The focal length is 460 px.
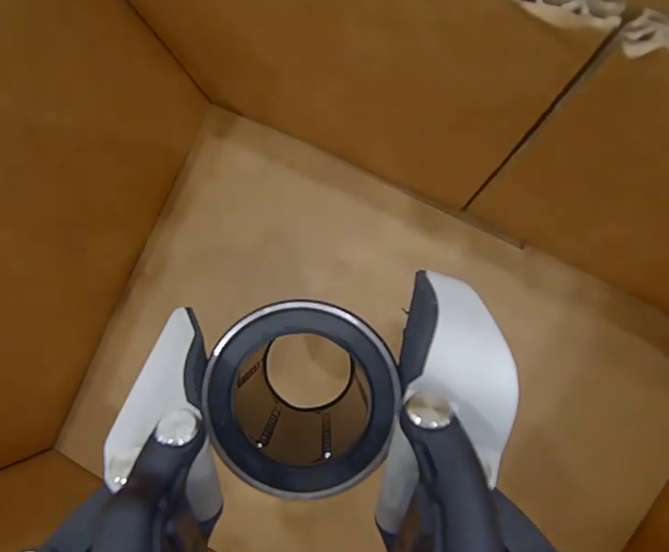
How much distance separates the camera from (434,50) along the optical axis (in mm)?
111

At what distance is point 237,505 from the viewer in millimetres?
230

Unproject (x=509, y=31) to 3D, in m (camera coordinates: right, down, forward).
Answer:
(0.035, -0.049, 0.093)

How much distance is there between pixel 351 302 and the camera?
22.8 cm

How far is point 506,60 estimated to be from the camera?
0.101 metres

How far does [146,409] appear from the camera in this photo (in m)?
0.094

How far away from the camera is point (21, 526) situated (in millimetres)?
185

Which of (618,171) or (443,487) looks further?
(618,171)

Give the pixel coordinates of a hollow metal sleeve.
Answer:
[300, 413]

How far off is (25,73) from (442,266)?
0.597ft

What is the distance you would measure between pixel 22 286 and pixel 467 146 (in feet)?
0.578

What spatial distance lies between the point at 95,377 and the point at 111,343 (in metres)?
0.022

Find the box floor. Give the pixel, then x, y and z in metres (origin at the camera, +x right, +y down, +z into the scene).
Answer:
[251,215], at (-0.044, -0.032, 0.235)

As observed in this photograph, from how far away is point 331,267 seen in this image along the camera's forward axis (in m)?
0.229

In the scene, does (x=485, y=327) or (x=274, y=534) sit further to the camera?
(x=274, y=534)

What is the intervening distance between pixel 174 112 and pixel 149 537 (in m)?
0.196

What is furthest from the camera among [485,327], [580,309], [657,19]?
[580,309]

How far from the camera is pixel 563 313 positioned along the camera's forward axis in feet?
0.709

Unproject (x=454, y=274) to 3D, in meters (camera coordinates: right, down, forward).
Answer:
(0.058, -0.001, 0.224)
